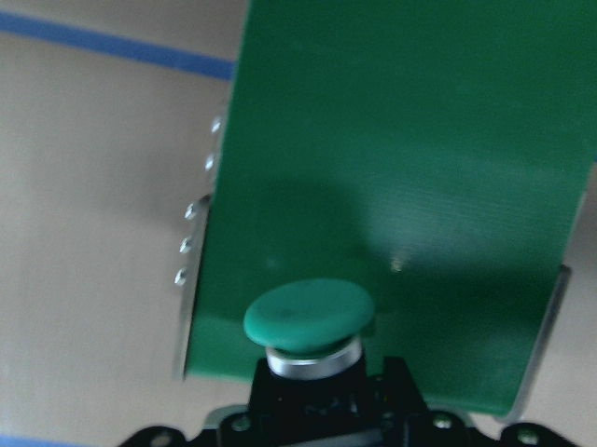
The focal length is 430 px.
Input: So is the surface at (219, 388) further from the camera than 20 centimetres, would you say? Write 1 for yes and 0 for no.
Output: 1
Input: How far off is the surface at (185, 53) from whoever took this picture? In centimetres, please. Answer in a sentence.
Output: Relative to the camera, the surface at (185, 53) sits at a depth of 22.6 centimetres.
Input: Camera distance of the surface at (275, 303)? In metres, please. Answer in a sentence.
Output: From where the picture was taken, the surface at (275, 303) is about 0.152 metres away.
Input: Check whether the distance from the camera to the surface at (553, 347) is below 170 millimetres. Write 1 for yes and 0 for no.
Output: 0
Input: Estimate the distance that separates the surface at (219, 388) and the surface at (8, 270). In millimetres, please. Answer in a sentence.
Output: The Euclidean distance from the surface at (219, 388) to the surface at (8, 270) measures 140 millimetres.
